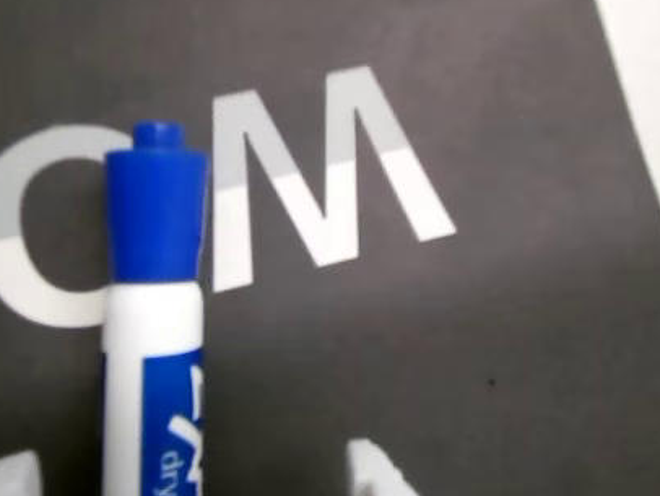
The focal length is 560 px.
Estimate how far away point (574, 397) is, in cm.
11.8
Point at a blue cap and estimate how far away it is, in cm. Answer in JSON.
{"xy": [155, 179], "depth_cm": 9.5}
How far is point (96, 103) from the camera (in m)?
0.113
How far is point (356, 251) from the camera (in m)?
0.116
